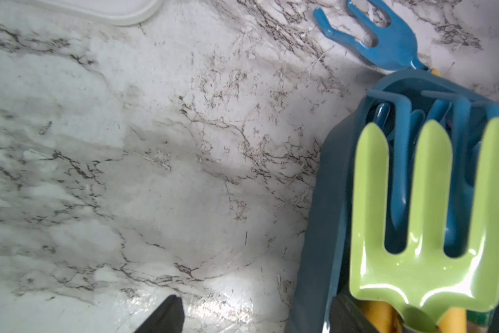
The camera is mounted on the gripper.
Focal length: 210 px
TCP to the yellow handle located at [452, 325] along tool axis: 1.3 cm
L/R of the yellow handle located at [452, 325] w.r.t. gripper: right
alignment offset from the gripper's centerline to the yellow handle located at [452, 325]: right by 11.6 cm / down by 3.6 cm
